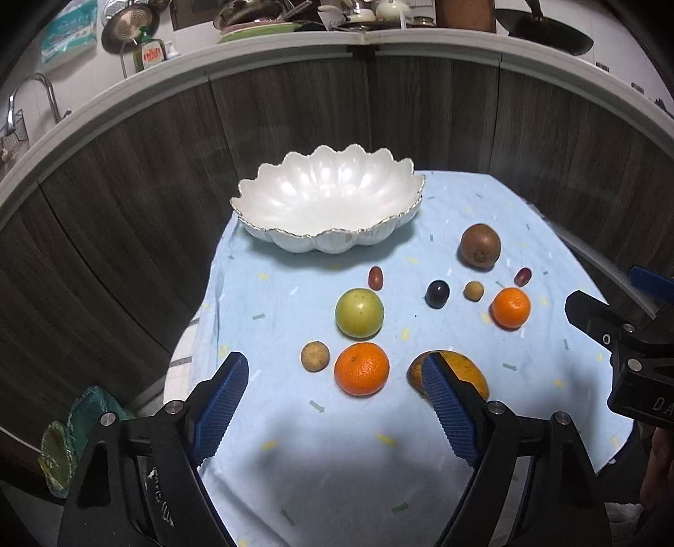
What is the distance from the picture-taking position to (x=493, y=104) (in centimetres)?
36.9

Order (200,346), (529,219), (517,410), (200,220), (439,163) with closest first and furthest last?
(517,410), (200,346), (529,219), (200,220), (439,163)

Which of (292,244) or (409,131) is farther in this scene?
(409,131)

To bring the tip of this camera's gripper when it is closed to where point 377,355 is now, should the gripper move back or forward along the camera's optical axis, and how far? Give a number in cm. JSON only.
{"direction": "forward", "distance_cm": 7.4}

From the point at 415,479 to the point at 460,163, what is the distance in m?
0.649

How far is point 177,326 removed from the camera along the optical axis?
23.96 inches

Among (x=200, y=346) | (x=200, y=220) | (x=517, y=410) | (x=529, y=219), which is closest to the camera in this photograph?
(x=517, y=410)

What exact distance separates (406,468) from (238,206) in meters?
0.366

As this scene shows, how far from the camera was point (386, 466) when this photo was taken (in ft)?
0.550

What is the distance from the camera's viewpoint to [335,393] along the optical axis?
0.715ft

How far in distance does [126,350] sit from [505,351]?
79.5cm

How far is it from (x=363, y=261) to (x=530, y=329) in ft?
0.734

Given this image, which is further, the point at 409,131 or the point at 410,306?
the point at 409,131

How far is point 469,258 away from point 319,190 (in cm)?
28.6

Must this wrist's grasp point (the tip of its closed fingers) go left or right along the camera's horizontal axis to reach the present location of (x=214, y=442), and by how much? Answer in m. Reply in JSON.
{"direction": "left", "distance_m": 0.040}

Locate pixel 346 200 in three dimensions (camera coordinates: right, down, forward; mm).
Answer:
(22, -144, 419)

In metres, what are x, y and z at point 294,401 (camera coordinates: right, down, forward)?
(-0.036, 0.104, 0.216)

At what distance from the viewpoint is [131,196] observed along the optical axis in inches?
14.56

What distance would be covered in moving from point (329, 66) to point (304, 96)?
0.115 m

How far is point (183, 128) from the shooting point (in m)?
0.372

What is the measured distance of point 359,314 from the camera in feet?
0.764

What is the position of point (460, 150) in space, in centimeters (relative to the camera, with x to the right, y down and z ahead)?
(31.0, -33.2, 51.7)

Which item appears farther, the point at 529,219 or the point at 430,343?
the point at 529,219

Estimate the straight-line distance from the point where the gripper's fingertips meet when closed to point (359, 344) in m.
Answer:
0.089

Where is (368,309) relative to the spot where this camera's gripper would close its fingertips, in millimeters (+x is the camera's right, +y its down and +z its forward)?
(32, -14, 103)

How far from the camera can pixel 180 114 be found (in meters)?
0.350

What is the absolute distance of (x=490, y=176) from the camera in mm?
458
